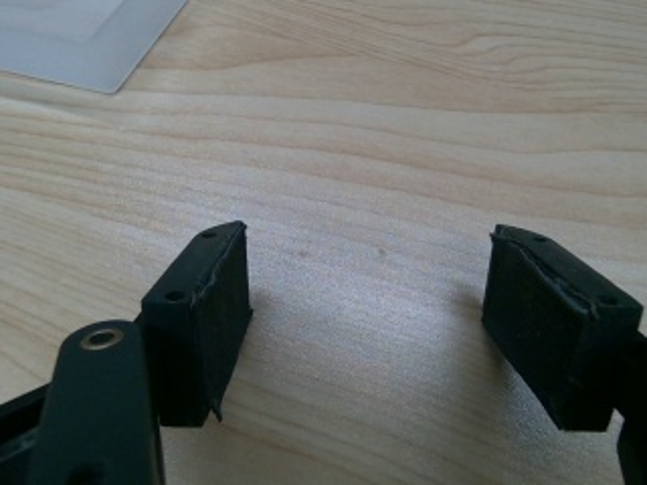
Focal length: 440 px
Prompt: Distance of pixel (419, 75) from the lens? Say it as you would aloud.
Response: Fifteen centimetres.

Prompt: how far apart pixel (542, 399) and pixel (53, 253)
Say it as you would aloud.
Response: Twelve centimetres.

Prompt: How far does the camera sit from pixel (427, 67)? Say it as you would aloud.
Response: Fifteen centimetres.

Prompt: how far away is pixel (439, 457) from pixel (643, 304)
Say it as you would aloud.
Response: Seven centimetres.

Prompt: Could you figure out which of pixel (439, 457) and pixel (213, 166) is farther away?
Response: Pixel (213, 166).

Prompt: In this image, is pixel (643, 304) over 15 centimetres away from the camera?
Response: No.

